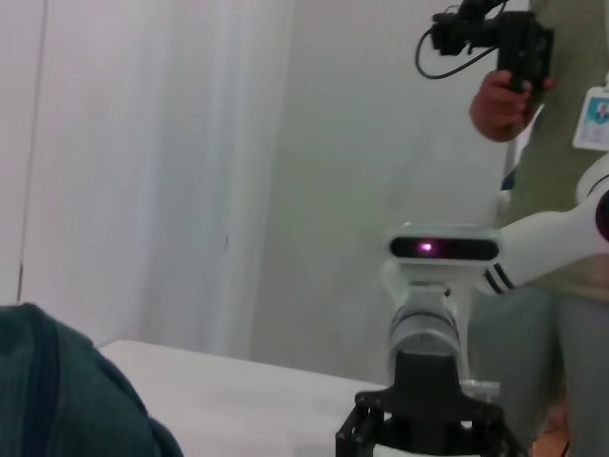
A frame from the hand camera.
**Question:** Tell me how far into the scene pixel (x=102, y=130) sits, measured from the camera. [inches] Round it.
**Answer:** About 31 in.

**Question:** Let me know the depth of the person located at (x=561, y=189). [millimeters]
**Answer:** About 967 mm.

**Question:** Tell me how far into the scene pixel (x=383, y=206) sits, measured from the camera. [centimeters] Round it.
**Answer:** About 171 cm.

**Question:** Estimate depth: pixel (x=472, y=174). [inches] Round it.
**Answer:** About 68 in.

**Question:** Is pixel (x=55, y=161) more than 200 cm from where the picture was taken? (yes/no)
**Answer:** No.

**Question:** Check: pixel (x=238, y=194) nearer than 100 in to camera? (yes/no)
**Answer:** Yes.

